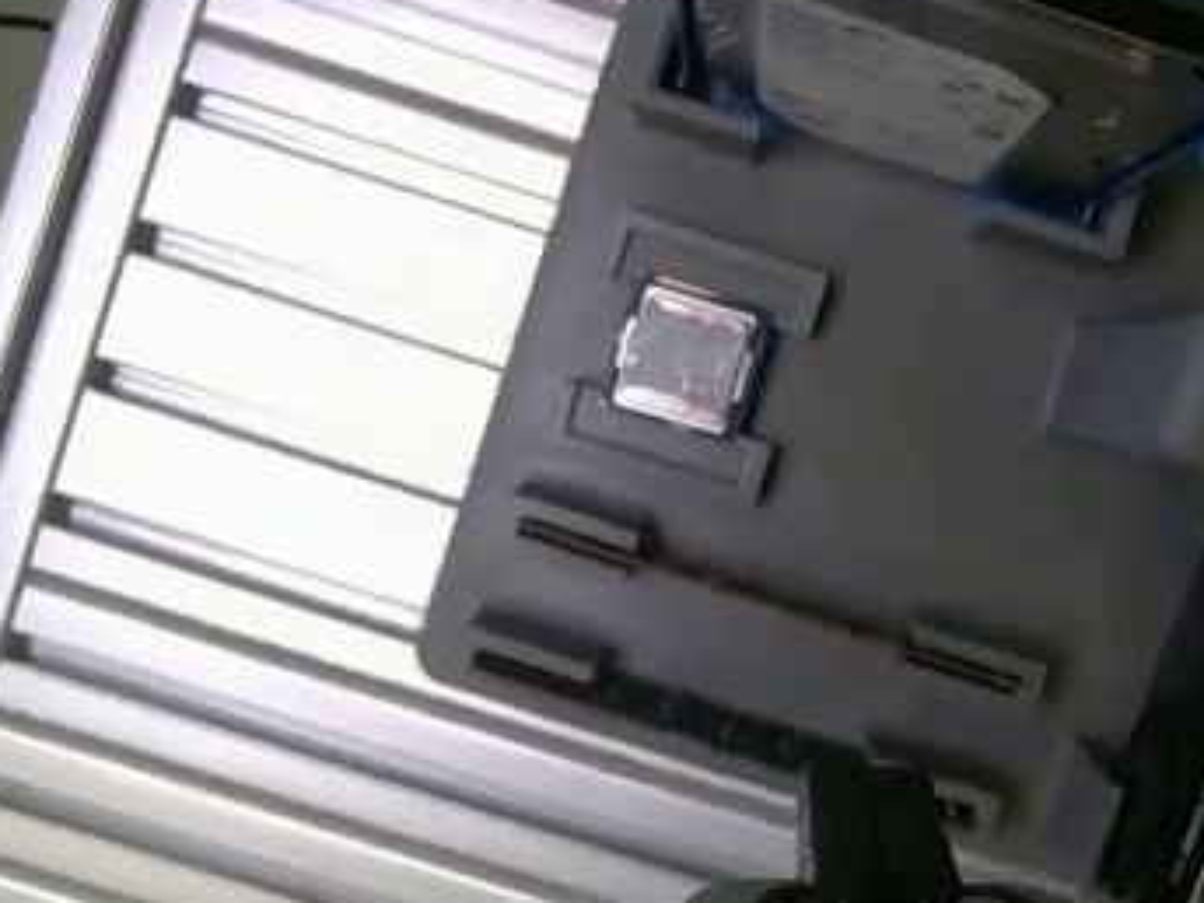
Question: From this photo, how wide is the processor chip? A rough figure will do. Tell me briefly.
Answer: Around 4 centimetres, I'd say.

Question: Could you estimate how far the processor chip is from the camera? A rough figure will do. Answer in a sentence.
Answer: It's about 36 centimetres away.

